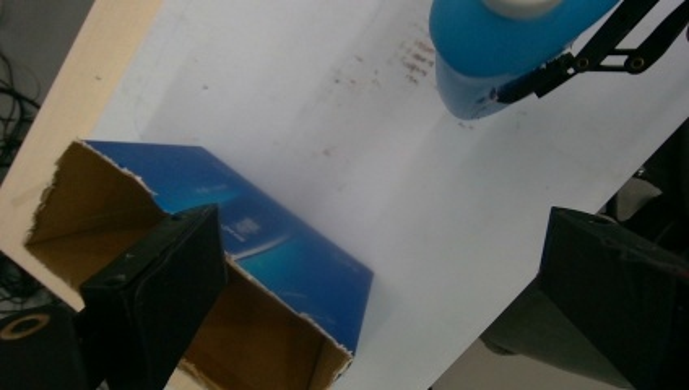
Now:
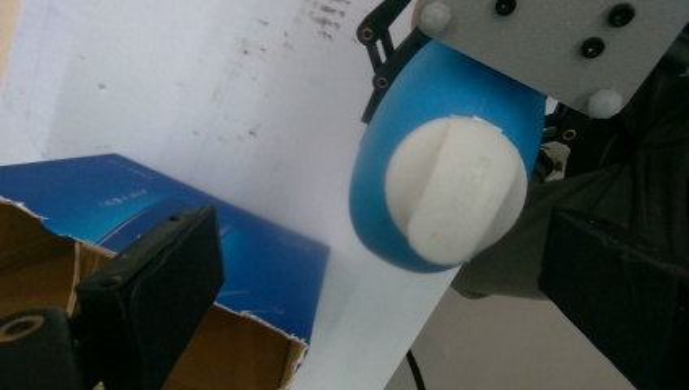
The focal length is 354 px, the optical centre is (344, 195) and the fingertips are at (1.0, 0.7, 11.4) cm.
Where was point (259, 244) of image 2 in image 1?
[315, 255]
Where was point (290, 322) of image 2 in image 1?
[339, 333]
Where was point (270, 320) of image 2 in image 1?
[324, 327]
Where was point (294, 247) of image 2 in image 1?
[343, 265]
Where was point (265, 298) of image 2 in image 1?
[320, 306]
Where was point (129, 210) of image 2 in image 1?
[214, 200]
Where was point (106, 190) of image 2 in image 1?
[196, 179]
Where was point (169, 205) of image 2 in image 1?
[242, 203]
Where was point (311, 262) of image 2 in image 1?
[357, 283]
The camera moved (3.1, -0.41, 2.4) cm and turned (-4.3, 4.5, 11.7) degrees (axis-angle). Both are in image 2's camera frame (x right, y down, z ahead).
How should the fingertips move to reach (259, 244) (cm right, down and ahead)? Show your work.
Same point in image 1: (315, 255)
Lens distortion: small
Without the rotation = (315, 255) rotated by (4.3, -4.5, -11.7) degrees = (298, 236)
Disparity in x = 298 - 259 = 39 px
Pixels from centre = 298 - 344 = -46 px
Depth = (focal length · move right - pixels from centre · move ahead) / disparity = (354 · 3.1 - (-46) · 2.4) / 39 = (1097.4 - (-110.4)) / 39 = 1207.8 / 39 = 31.0 cm
Right of the camera = (x - centre x) · depth / focal length = (259 - 344) · 31.0 / 354 = -7.4 cm
Down from the camera = (y - centre y) · depth / focal length = (244 - 195) · 31.0 / 354 = 4.3 cm
From the fingertips = (right, down, depth) - fingertips = (-7.4, 4.3, 31.0) - (1.0, 0.7, 11.4) = (-8.4, 3.6, 19.6) cm
Is that point where the fingertips would close? no
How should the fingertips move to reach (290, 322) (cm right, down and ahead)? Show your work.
Same point in image 1: (339, 333)
Lens distortion: small
Without the rotation = (339, 333) rotated by (4.3, -4.5, -11.7) degrees = (337, 305)
Disparity in x = 337 - 290 = 47 px
Pixels from centre = 337 - 344 = -7 px
Depth = (focal length · move right - pixels from centre · move ahead) / disparity = (354 · 3.1 - (-7) · 2.4) / 47 = (1097.4 - (-16.8)) / 47 = 1114.2 / 47 = 23.7 cm
Right of the camera = (x - centre x) · depth / focal length = (290 - 344) · 23.7 / 354 = -3.6 cm
Down from the camera = (y - centre y) · depth / focal length = (322 - 195) · 23.7 / 354 = 8.5 cm
From the fingertips = (right, down, depth) - fingertips = (-3.6, 8.5, 23.7) - (1.0, 0.7, 11.4) = (-4.6, 7.8, 12.3) cm
Is that point where the fingertips would close? no
